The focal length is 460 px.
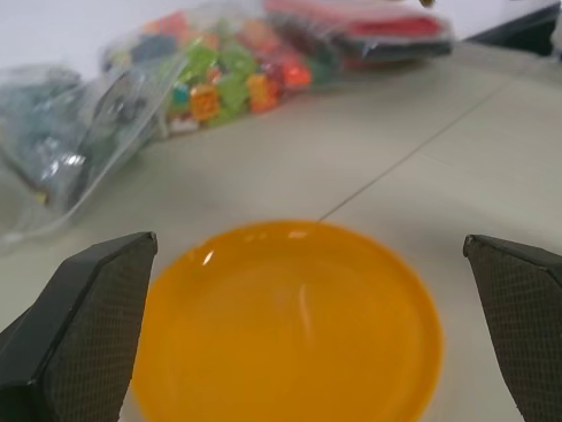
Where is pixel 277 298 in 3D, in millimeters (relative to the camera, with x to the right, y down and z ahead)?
(-2, 63, 330)

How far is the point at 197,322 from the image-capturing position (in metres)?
0.315

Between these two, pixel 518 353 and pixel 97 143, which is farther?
pixel 97 143

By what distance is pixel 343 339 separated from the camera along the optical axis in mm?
299

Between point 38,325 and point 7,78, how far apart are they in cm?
51.3

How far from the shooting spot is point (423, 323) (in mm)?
296

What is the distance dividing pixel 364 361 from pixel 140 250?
8.85 inches

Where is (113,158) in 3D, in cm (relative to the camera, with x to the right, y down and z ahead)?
(-15.6, -4.9, 42.1)

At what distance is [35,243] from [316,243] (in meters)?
0.256

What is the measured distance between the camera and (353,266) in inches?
13.66

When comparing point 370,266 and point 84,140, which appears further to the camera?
point 84,140

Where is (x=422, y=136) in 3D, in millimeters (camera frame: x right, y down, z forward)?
(160, -85, 517)

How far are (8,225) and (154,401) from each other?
0.828 feet

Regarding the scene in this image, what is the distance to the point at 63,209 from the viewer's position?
0.398 m

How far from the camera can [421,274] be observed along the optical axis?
1.130 ft

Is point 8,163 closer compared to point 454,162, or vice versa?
point 8,163

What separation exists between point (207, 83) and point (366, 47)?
0.659 feet

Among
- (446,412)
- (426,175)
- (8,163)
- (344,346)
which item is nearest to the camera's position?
(446,412)

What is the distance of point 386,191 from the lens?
0.437 metres

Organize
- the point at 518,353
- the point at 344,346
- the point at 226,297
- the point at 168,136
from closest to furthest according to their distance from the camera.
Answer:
1. the point at 518,353
2. the point at 344,346
3. the point at 226,297
4. the point at 168,136

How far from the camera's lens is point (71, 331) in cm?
6.2

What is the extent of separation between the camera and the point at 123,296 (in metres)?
0.081

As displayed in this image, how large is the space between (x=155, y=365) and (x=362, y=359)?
0.130 metres
